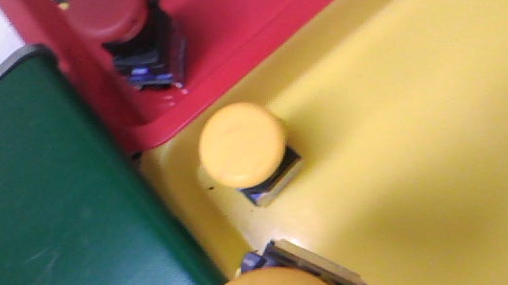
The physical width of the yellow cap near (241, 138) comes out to 38 mm.
